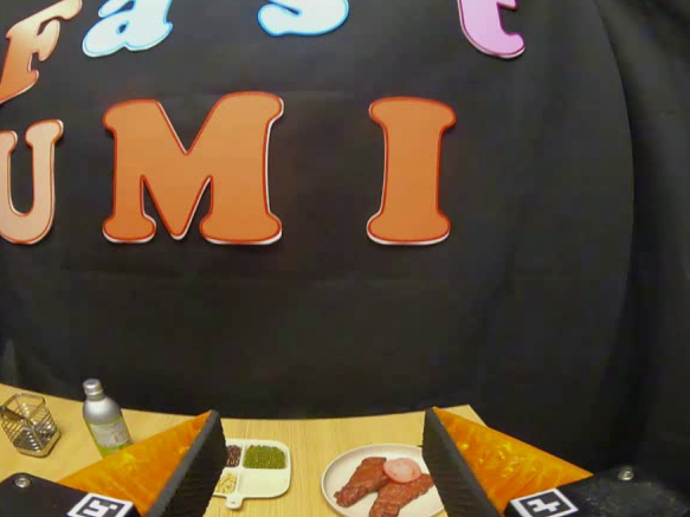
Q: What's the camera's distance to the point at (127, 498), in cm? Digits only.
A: 6.9
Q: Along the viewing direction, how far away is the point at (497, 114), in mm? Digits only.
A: 647
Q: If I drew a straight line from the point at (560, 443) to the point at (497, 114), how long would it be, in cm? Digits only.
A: 87.9
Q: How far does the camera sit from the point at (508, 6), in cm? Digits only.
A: 60.3
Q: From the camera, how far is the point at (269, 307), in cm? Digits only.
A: 71.0
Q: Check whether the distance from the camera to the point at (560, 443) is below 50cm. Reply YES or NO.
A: NO
